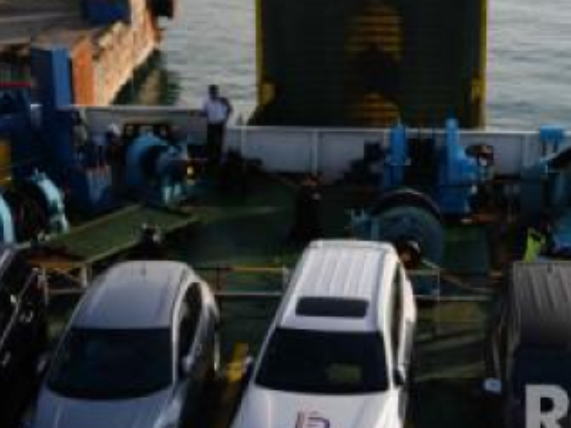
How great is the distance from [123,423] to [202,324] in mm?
1855

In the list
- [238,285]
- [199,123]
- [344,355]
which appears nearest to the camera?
[344,355]

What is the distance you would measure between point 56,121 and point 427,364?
7.47 metres

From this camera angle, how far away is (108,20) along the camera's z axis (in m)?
37.7

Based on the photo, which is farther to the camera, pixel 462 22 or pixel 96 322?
pixel 462 22

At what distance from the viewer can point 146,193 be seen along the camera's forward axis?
53.8 ft

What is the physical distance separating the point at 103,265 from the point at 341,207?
12.1 ft

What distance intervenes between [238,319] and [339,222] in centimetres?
301

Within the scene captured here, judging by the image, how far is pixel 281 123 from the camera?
18.5 metres

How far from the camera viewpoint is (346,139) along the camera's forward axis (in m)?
17.0

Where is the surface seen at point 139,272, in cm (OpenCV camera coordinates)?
(-153, 62, 1161)

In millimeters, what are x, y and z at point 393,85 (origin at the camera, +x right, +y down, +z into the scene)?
(1867, -2231, 18236)

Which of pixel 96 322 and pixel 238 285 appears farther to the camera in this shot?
pixel 238 285

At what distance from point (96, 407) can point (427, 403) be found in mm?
3552

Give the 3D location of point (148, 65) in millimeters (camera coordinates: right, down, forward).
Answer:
(-5315, -5858, 42571)

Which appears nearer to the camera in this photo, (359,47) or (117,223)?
(117,223)

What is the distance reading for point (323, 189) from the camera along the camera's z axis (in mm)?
16860

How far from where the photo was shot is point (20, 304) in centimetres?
1162

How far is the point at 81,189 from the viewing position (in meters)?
16.4

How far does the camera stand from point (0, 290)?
11321 millimetres

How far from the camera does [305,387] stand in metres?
9.82

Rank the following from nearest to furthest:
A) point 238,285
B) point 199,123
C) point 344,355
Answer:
point 344,355
point 238,285
point 199,123

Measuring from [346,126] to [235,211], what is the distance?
3.17m
